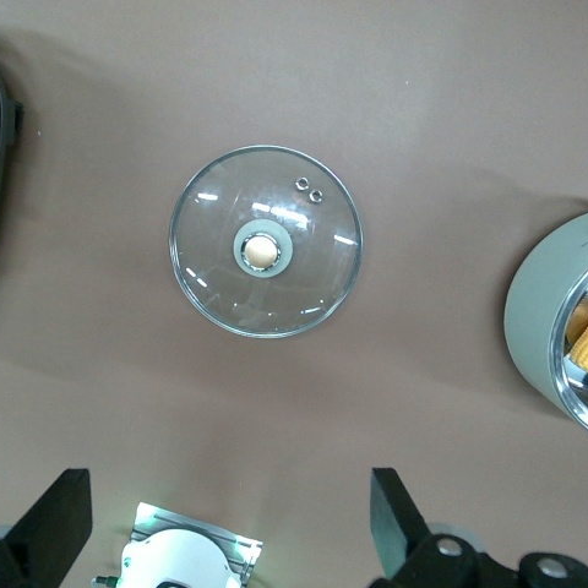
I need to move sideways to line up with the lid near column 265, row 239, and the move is 1.3cm right.
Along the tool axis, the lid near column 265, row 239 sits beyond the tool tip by 38.8cm.
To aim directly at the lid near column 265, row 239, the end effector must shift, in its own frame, up.
